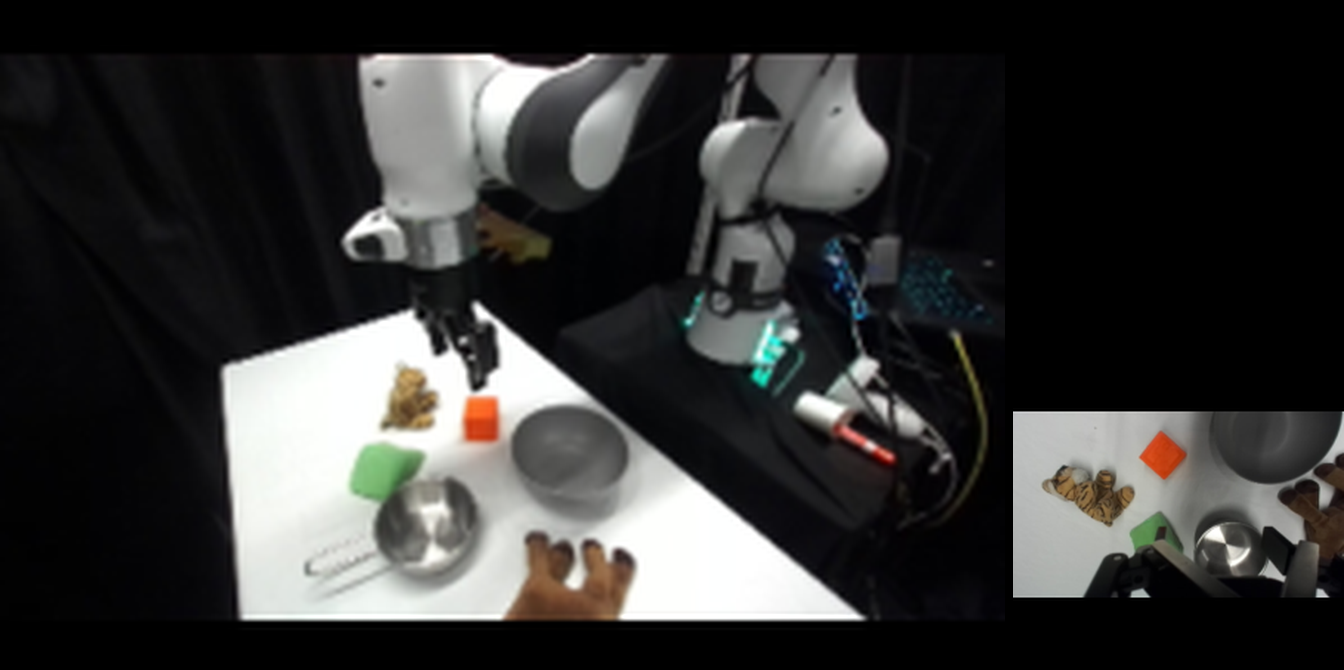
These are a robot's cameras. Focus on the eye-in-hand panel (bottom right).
In camera coordinates, the deer at column 1317, row 505 has a depth of 31.6cm.
From the grey bowl at column 1275, row 442 to the deer at column 1317, row 505 it is 13.4cm.
As far as I can tell, the grey bowl at column 1275, row 442 is 31.0cm from the camera.
The distance from the camera to the surface at column 1136, row 465 is 34.0cm.
The vector from the surface at column 1248, row 478 to the surface at column 1271, row 478 has a length of 3.6cm.
Looking through the camera, the surface at column 1242, row 519 is about 35.3cm away.
Relative to the camera, the surface at column 1248, row 500 sits at a depth of 34.3cm.
Of the surface at column 1271, row 478 and the surface at column 1146, row 437, the one farther from the camera is the surface at column 1146, row 437.
